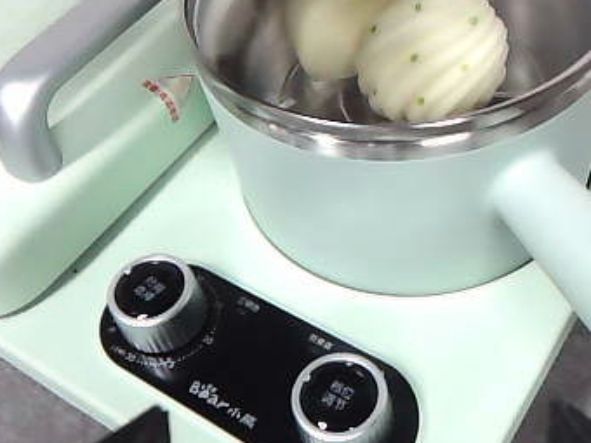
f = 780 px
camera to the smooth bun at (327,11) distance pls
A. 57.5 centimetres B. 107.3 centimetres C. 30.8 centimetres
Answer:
C
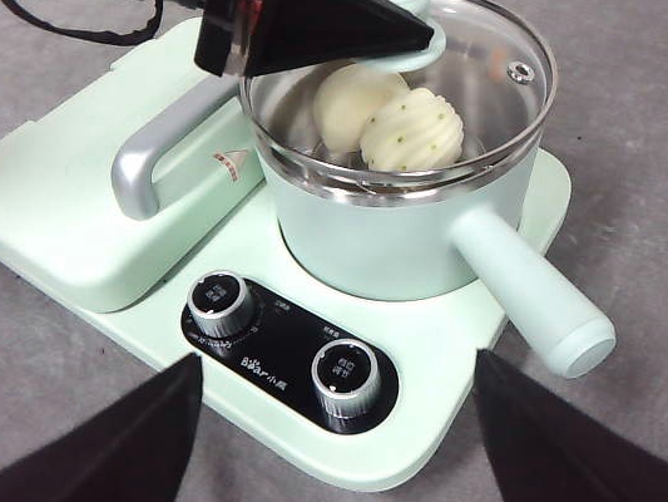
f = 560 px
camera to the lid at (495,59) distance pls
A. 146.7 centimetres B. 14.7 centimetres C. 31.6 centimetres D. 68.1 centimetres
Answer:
C
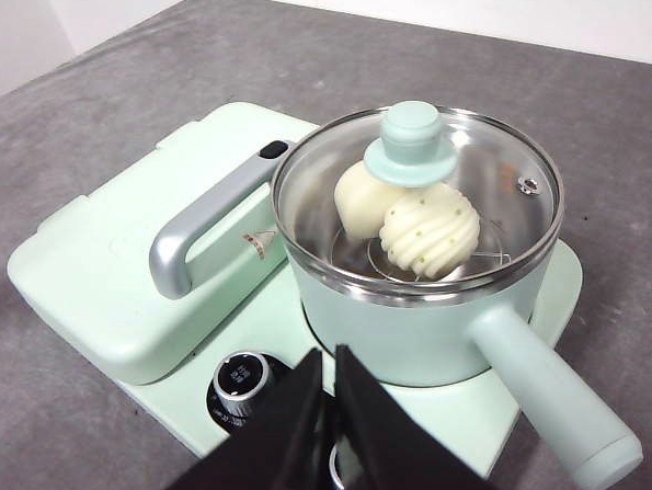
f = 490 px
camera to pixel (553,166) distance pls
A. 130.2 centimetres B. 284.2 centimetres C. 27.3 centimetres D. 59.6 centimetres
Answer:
C
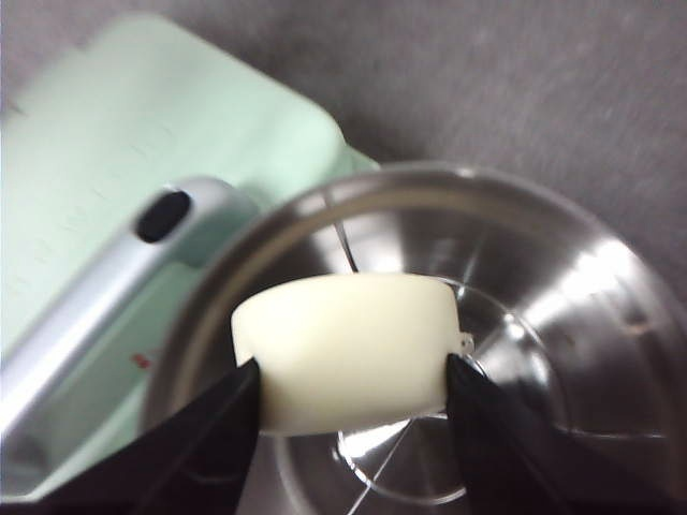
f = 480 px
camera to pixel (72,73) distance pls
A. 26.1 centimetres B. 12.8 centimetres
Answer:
A
